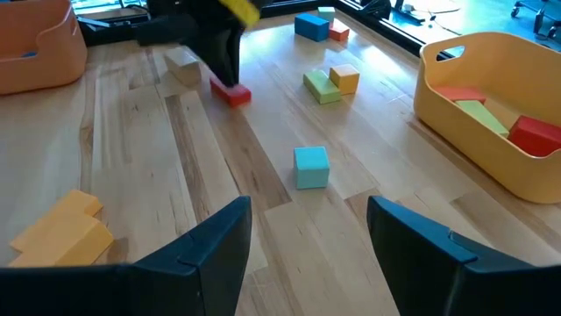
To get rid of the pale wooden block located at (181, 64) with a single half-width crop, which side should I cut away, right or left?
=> left
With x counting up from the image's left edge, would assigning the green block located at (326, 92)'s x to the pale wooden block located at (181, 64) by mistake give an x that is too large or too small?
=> too large
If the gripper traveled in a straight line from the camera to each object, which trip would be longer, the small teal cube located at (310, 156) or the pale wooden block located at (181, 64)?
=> the pale wooden block
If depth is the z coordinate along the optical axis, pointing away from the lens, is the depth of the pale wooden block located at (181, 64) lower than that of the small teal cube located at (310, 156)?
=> no
